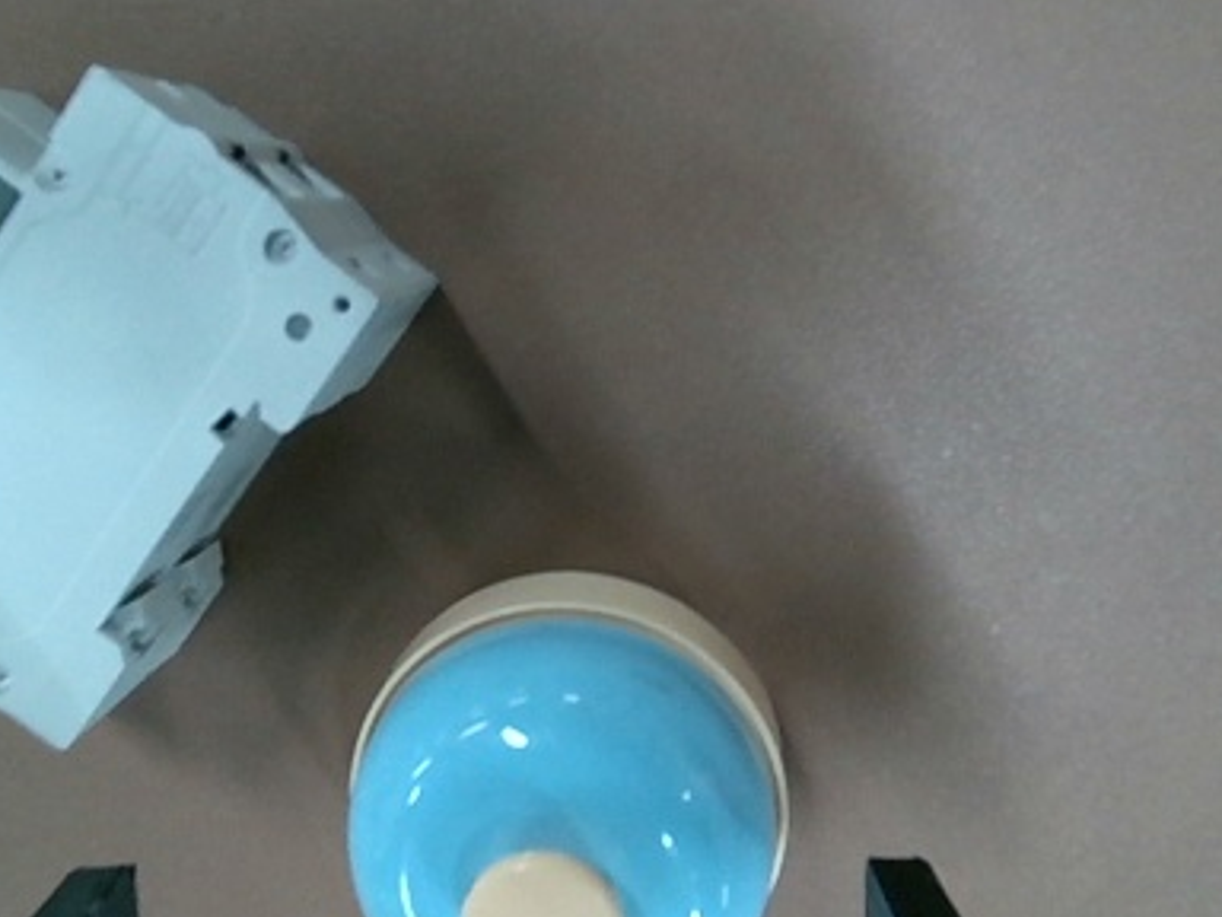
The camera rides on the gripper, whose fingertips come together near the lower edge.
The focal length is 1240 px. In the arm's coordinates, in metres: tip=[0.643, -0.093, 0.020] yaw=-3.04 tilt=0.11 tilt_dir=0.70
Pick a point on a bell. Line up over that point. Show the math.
Bell: at (568, 845)
Where the gripper would land: (502, 883)
Offset right in the picture ≈ 0.010 m
Offset up in the picture ≈ 0.012 m
Picture right, in the arm's axes = (cos(yaw), sin(yaw)) = (cos(-3.04), sin(-3.04)) = (-0.995, -0.101)
Picture up, in the arm's axes = (-sin(yaw), cos(yaw)) = (0.101, -0.995)
Move = offset right · picture right + offset up · picture up = 0.010 · (-0.995, -0.101) + 0.012 · (0.101, -0.995) = (-0.009, -0.013) m
New position = tip + move = (0.643, -0.093) + (-0.009, -0.013) = (0.634, -0.106) m
Distance to move = √((-0.009)² + (-0.013)²) = 0.016 m
Lined up before moving (within 0.02 m)? 0.016 < 0.02, so yes
